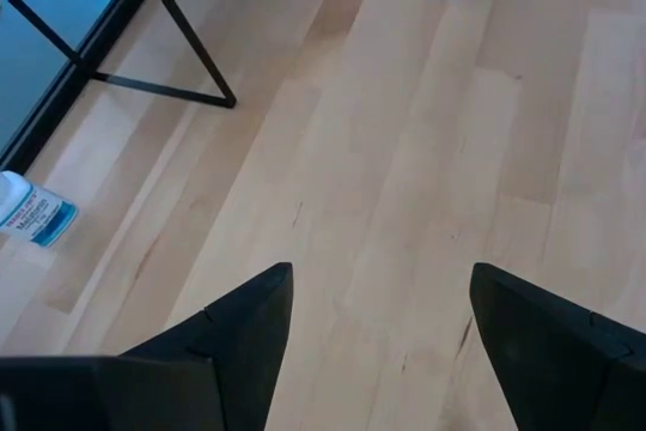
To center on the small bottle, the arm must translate left.
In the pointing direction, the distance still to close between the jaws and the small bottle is 217 millimeters.
